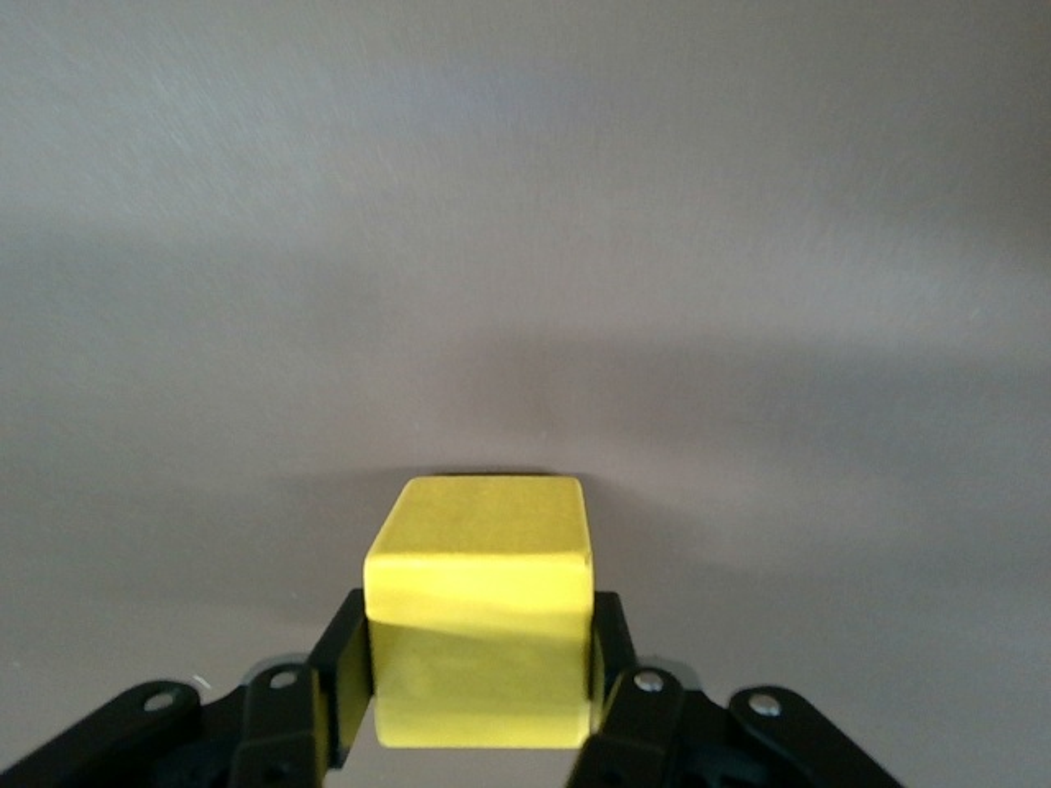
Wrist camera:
How much is the width of the yellow block at (480, 581)?
I'd estimate 4.9 centimetres.
depth of the yellow block at (480, 581)
13.5 centimetres or so.
